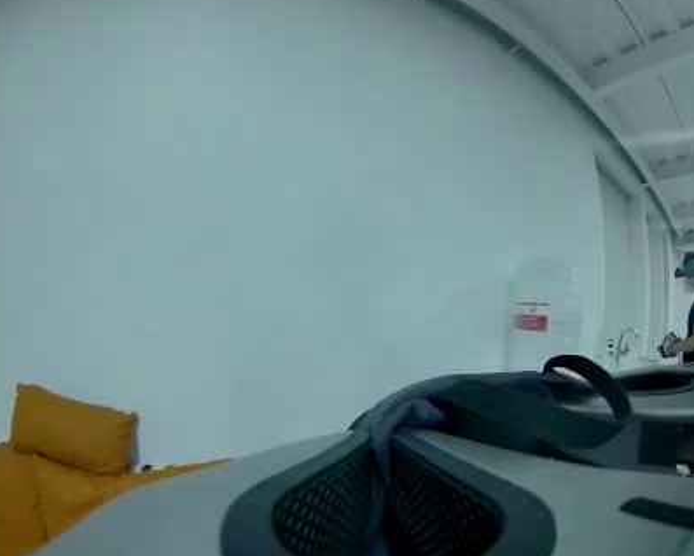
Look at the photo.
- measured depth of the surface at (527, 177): 1.05 m
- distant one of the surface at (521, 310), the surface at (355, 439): The surface at (521, 310)
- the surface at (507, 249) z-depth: 0.98 m
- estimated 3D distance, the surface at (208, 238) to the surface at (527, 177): 1.32 m
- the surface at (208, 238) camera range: 0.68 m
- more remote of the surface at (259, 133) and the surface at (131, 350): The surface at (259, 133)
